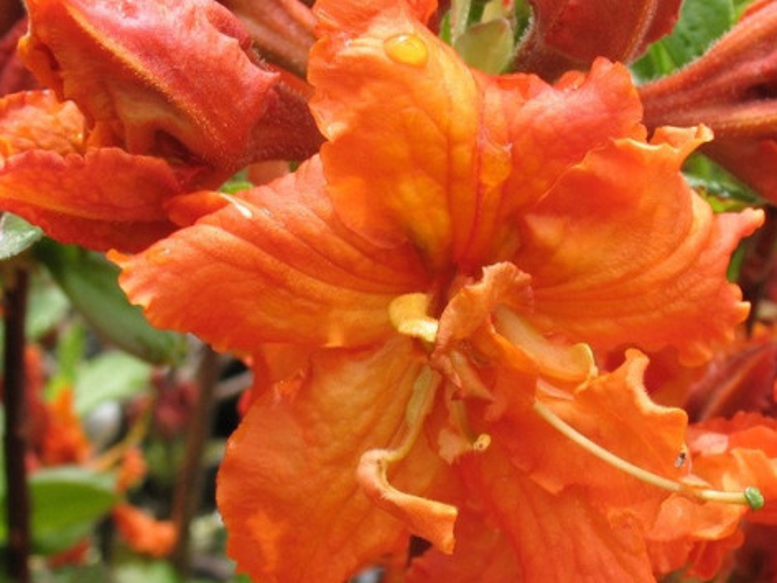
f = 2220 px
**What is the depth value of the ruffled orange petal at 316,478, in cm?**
19.1

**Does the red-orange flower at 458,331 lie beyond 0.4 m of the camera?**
No

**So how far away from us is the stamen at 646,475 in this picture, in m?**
0.186

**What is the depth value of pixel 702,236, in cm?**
18.9

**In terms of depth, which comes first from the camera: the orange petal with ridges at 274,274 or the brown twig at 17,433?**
orange petal with ridges

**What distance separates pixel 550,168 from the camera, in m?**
0.189

